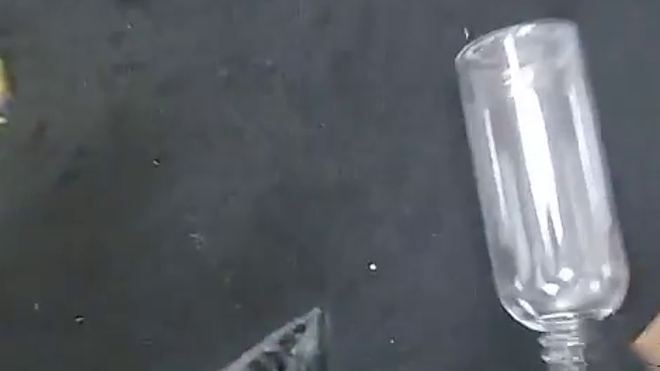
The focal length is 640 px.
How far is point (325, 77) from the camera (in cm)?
22.1
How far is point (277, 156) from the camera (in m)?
0.217
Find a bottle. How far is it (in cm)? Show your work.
Location: (544, 186)
Opposite edges: (483, 215), (610, 188)
Size in pixels = sqrt((610 - 483)**2 + (215 - 188)**2) = 130 px
Physical size ~ 4.2 cm
Distance = focal length * physical size / size in pixels = 640 * 4.2 / 130 = 20.7 cm
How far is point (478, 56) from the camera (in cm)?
21.2
